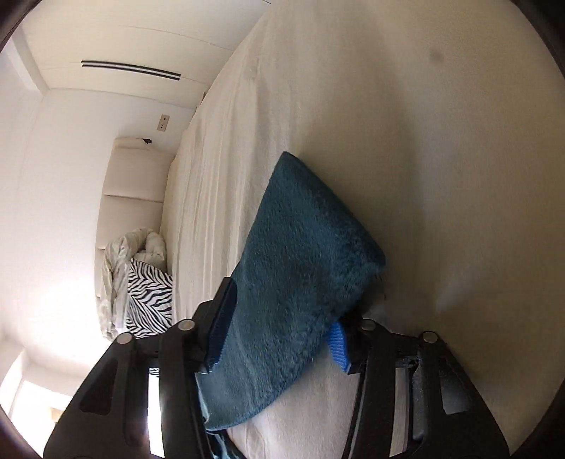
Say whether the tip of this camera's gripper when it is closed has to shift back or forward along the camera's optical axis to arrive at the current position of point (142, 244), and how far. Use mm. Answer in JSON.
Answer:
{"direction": "forward", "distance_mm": 788}

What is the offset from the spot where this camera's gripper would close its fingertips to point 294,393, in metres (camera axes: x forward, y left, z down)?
(0.005, -0.010, 0.087)

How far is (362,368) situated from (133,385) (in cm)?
7.5

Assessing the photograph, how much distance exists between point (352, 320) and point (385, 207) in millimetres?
62

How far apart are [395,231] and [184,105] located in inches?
72.92

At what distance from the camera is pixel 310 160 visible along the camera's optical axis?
169 mm

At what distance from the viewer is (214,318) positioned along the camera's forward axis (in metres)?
0.080

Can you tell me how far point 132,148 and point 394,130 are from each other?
1774 mm

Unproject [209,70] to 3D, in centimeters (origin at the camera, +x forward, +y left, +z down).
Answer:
(102.7, 42.1, -97.4)

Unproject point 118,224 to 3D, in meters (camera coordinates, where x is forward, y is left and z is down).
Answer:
(1.332, 1.205, -0.051)

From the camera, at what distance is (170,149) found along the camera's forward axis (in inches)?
60.64

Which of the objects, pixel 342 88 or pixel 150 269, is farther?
pixel 150 269

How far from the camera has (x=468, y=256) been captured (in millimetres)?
67

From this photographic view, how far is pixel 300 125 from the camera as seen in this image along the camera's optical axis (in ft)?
0.610

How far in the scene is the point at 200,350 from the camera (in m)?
0.065

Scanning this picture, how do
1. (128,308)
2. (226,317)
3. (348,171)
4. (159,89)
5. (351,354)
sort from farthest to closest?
(159,89), (128,308), (348,171), (226,317), (351,354)

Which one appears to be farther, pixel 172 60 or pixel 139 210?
pixel 139 210

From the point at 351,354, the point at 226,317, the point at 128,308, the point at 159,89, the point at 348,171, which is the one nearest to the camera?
the point at 351,354

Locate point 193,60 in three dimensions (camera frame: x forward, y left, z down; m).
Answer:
(0.914, 0.497, -0.987)

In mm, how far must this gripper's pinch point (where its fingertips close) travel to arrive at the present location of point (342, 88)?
160

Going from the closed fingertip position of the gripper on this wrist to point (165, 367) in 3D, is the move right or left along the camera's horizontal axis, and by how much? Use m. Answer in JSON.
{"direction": "left", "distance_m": 0.035}

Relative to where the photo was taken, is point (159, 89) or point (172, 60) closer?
point (172, 60)

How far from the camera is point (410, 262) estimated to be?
91 millimetres

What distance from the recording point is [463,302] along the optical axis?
6.5cm

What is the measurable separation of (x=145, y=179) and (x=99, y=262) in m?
0.770

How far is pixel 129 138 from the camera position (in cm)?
129.0
